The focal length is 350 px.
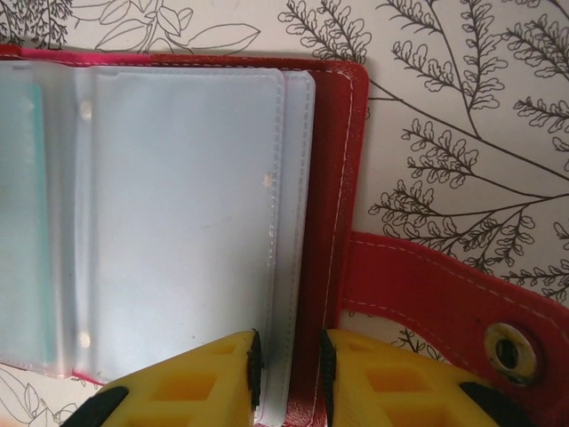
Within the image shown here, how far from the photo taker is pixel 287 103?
0.081 m

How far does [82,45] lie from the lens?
0.103m

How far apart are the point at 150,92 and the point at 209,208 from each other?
3.4 centimetres

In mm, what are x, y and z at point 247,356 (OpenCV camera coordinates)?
(-8, 31, 74)

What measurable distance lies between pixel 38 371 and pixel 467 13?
0.162 m

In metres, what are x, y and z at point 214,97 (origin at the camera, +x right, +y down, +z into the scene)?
(-0.018, -0.029, 0.086)

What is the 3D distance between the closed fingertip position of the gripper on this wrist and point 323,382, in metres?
0.015

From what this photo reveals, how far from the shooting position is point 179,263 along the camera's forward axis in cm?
9.5

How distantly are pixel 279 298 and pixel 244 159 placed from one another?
0.037 metres

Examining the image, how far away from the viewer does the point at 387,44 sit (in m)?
0.084

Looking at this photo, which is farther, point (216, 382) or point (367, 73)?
point (367, 73)

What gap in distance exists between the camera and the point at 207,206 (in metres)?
0.090

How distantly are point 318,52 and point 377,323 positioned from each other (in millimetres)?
72

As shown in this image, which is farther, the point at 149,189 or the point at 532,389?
the point at 149,189

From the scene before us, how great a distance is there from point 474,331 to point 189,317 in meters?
0.072

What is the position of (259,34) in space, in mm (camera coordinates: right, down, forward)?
(-7, -47, 91)

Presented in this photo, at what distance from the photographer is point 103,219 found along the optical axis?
0.323 feet

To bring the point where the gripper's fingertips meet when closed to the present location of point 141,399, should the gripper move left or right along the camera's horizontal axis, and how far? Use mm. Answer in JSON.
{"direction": "left", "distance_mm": 26}

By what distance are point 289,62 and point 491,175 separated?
0.057 metres

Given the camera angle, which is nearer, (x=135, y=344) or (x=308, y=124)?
(x=308, y=124)

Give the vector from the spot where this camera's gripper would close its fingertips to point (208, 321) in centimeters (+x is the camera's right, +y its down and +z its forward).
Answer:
(-2.3, -0.6, 0.2)

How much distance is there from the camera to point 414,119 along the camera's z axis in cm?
8.5

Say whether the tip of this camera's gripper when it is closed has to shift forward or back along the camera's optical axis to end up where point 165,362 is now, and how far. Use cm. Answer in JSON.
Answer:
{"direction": "back", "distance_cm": 2.2}

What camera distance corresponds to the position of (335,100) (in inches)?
3.33

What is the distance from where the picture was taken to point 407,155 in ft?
0.283
